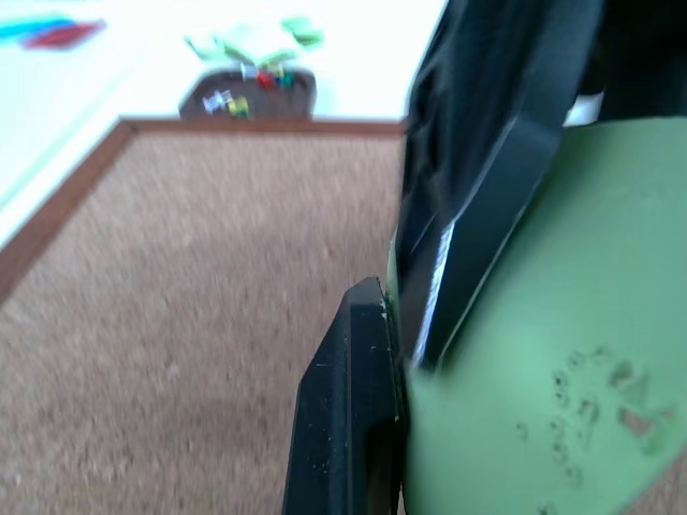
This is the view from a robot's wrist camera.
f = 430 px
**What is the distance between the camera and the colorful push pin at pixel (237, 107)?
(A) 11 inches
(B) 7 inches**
(A)

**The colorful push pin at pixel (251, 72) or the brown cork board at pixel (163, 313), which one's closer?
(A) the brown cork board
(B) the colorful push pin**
(A)

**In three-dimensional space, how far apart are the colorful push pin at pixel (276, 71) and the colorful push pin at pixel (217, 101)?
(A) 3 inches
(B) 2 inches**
(B)

